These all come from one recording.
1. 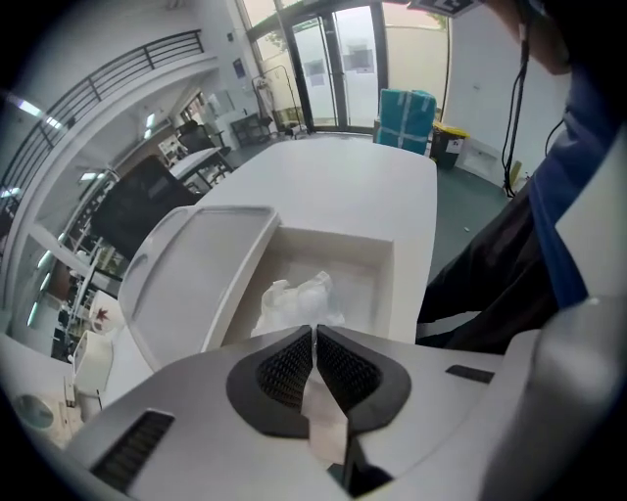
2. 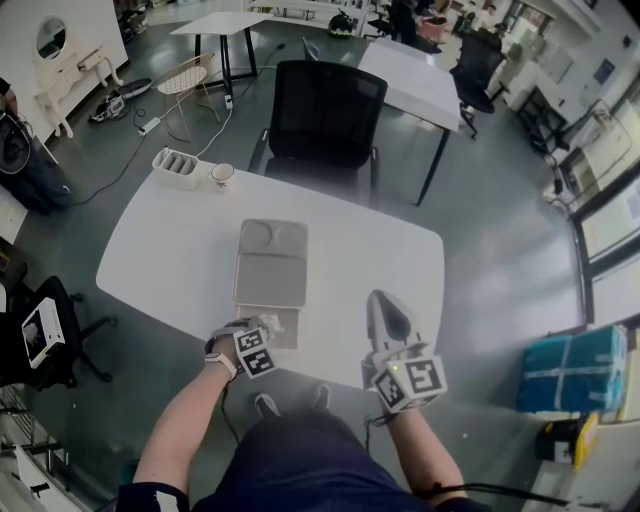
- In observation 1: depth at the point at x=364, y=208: 9 in.
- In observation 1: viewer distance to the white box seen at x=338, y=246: 7 in.
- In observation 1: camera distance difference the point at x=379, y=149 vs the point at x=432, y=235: 7 in.
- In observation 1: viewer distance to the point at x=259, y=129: 116 in.
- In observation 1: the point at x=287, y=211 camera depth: 10 in.
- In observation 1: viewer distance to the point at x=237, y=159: 112 in.
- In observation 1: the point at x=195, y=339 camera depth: 3 in.
